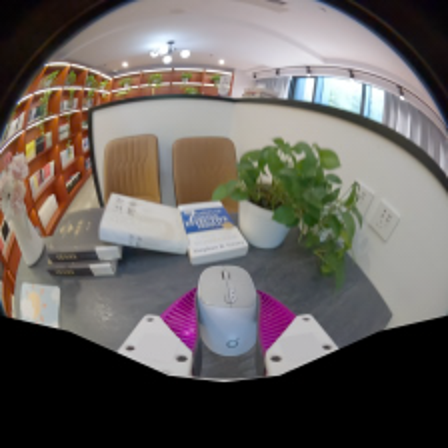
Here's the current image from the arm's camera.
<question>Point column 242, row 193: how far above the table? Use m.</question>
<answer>around 0.152 m</answer>
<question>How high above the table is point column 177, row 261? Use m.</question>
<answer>around 0.000 m</answer>
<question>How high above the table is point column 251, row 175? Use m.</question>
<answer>around 0.193 m</answer>
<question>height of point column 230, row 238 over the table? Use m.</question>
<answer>around 0.031 m</answer>
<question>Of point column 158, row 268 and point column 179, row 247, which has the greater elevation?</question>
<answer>point column 179, row 247</answer>
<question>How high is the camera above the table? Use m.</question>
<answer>around 0.321 m</answer>
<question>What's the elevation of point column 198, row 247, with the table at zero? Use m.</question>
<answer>around 0.030 m</answer>
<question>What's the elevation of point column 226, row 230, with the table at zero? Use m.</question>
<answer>around 0.030 m</answer>
